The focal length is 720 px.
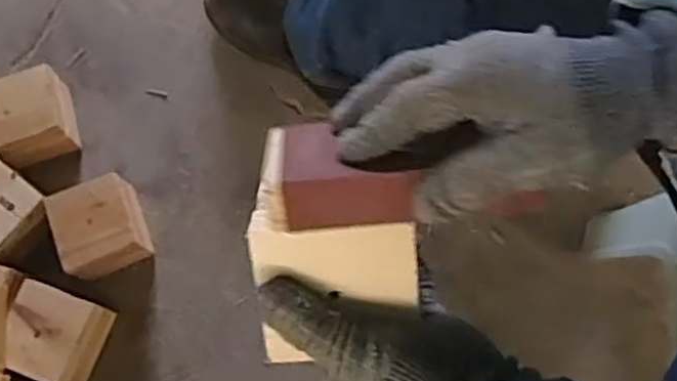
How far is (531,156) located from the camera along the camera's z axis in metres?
0.347

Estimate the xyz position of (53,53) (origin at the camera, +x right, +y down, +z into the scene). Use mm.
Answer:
(-402, -194, 999)

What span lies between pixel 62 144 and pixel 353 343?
640 millimetres

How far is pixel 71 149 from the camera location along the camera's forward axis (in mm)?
931

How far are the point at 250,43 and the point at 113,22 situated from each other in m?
0.231

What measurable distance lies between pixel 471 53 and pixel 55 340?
2.098 feet

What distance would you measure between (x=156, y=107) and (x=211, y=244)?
20.7 centimetres

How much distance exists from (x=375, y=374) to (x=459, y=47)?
179 millimetres

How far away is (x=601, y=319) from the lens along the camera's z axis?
0.880m

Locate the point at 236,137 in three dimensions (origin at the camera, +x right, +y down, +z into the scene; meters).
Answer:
(-0.137, -0.072, 0.956)

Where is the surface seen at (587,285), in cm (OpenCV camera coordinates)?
(29.8, 11.1, 88.9)

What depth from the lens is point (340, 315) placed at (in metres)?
0.417

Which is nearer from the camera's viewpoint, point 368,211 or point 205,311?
point 368,211

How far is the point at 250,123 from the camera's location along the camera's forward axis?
3.138ft

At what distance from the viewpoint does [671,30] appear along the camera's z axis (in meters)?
0.346

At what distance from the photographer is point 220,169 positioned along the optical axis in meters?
0.947

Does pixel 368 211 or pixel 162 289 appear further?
pixel 162 289

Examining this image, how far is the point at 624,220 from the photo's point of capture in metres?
0.771

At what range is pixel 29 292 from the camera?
2.730 feet

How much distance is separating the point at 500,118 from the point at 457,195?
0.142ft
